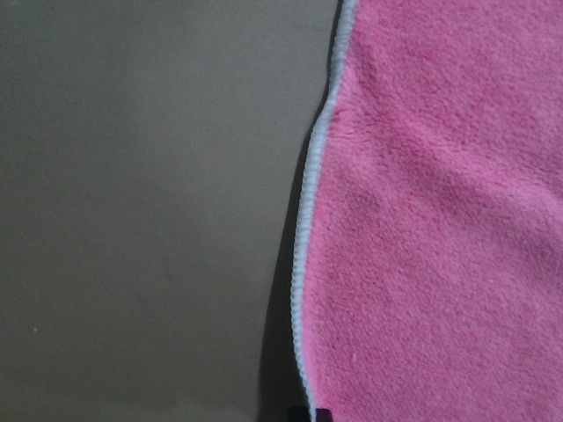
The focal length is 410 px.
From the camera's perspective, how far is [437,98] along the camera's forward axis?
0.176m

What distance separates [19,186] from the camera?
6.16 inches

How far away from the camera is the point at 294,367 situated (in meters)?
0.167

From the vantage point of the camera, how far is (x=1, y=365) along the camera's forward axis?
15.3 cm

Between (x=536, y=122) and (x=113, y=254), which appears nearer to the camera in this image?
(x=113, y=254)

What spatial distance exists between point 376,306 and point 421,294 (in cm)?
2.1

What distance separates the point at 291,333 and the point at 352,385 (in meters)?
0.033

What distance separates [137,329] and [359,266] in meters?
0.092

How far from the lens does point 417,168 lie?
0.570 feet

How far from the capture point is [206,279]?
0.164m

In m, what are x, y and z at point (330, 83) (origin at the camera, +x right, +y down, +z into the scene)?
(0.020, -0.055, 0.173)

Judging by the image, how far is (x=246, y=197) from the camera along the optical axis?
16.7 cm

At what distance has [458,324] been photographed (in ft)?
0.570

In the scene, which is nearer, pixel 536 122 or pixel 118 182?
pixel 118 182

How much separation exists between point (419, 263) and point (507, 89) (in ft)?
0.286

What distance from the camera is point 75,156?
15.9cm

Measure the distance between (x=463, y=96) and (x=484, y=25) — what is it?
0.115 feet

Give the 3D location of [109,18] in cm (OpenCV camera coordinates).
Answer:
(-6.9, -7.8, 16.3)

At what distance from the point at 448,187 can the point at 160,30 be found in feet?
0.446

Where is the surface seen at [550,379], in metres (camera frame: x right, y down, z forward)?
(0.117, 0.073, 0.177)
